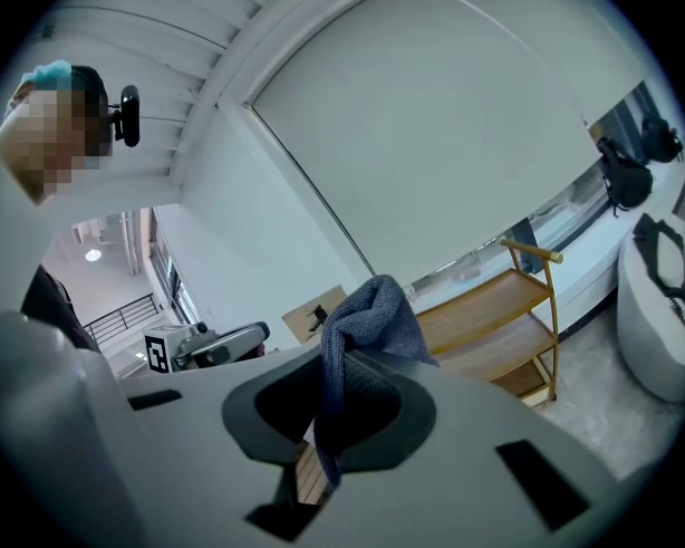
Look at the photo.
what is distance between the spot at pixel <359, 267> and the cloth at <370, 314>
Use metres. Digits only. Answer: 0.886
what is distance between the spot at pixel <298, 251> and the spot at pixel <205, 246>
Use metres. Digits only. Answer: 1.269
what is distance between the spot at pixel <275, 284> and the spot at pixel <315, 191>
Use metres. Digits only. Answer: 0.699
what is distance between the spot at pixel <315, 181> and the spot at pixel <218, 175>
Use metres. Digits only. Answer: 0.871
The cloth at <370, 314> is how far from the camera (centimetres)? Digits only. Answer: 9.4
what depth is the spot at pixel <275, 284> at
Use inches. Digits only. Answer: 45.3
